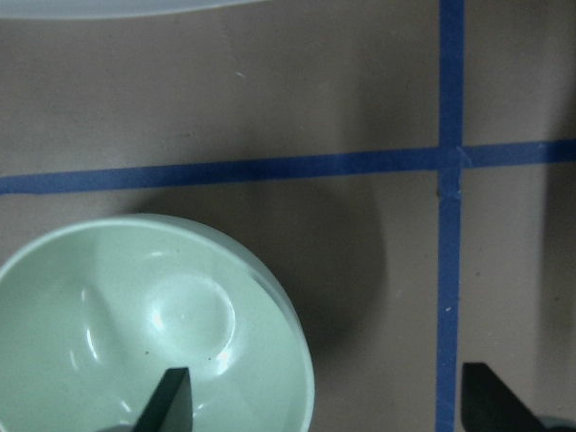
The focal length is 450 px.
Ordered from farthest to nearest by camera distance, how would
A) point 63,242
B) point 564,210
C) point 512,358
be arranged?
1. point 512,358
2. point 564,210
3. point 63,242

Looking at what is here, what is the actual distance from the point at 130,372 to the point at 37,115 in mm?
132

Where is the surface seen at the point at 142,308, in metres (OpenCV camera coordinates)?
(-0.072, 0.046, 0.221)

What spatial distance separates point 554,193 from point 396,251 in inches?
2.89

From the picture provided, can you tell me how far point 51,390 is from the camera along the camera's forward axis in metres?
0.20

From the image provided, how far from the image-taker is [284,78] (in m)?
0.19

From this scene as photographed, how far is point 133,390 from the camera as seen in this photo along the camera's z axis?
0.740ft

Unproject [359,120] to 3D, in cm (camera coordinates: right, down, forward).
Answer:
(3.1, -4.2, 19.3)

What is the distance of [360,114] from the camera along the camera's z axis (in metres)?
0.19

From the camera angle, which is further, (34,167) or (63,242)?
(34,167)

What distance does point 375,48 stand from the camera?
0.18m

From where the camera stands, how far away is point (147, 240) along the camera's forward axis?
0.20m

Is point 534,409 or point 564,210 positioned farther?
point 534,409

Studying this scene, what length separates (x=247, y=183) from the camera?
20.4 cm

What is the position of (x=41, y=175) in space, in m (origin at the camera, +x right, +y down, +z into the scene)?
(-0.116, -0.019, 0.210)

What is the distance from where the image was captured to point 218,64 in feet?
0.63

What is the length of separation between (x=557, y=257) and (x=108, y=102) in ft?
0.71

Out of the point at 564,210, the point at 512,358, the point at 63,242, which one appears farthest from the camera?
the point at 512,358

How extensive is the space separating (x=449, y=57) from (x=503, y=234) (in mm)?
82

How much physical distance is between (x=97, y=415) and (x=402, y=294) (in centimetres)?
15.7

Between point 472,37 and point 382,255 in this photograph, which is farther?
point 382,255

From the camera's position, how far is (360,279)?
8.39 inches

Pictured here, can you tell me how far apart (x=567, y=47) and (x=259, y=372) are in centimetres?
19.5
